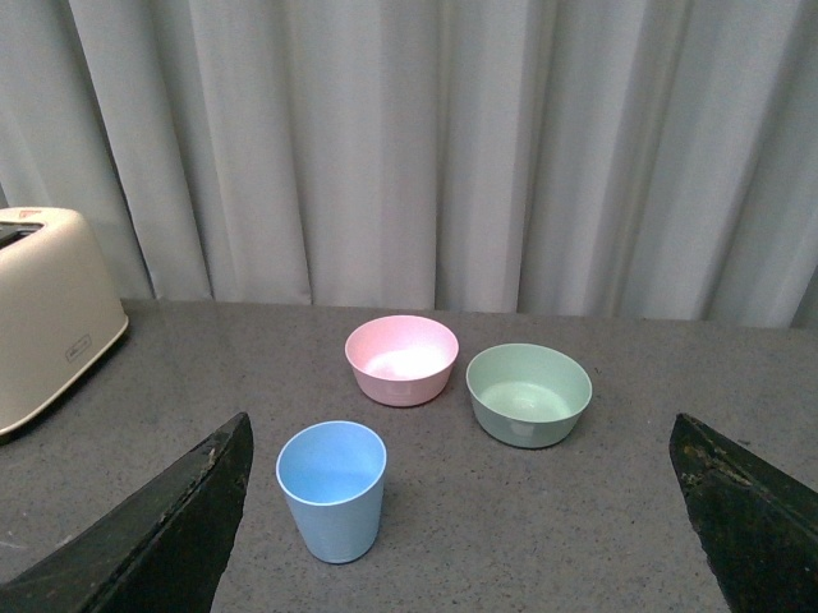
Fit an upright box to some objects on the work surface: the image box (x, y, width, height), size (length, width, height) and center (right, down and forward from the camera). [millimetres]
blue cup: [276, 421, 111, 142]; [74, 74, 80]; [-55, 143, 375] mm

